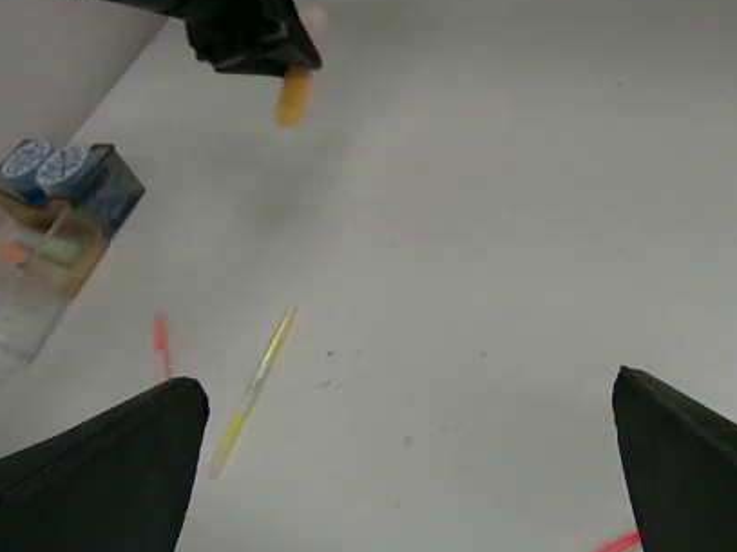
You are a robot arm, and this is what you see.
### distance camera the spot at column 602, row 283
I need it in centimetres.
50.9 cm

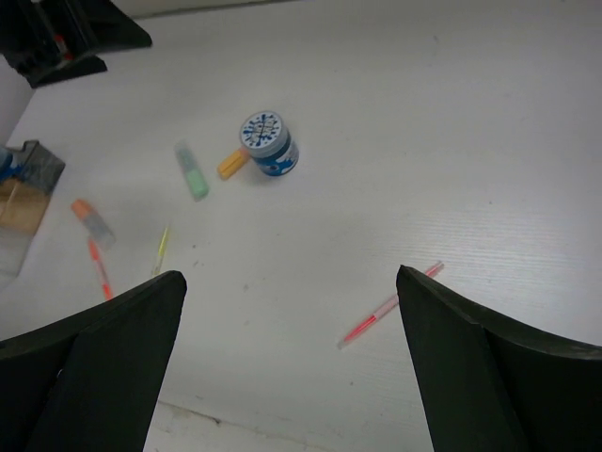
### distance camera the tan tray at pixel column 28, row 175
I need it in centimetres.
62.3 cm

